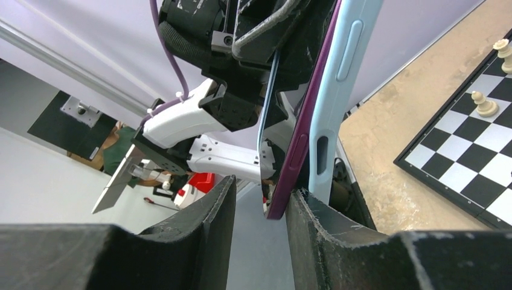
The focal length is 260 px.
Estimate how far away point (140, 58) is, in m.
0.71
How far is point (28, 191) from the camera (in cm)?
219.4
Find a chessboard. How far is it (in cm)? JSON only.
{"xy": [456, 156], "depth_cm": 38.3}
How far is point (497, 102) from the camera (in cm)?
37.3
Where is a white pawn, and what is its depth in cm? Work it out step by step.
Pixel: (488, 107)
Endpoints: (471, 98), (494, 113)
Size in the image = sqrt((494 - 471)^2 + (113 - 98)^2) = 27 px
True size ≈ 3.9 cm
Distance from the camera = focal length * true size / size in the image = 260 * 3.9 / 27 = 37.6 cm
